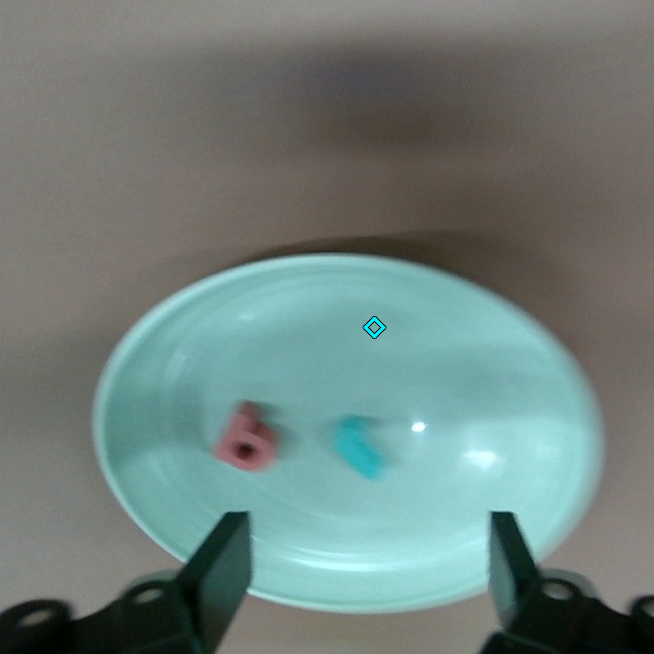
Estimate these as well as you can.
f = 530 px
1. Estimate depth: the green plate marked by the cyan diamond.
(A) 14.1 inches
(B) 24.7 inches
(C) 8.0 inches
C
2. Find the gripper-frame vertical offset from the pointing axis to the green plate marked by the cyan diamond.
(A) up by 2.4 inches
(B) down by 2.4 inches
A
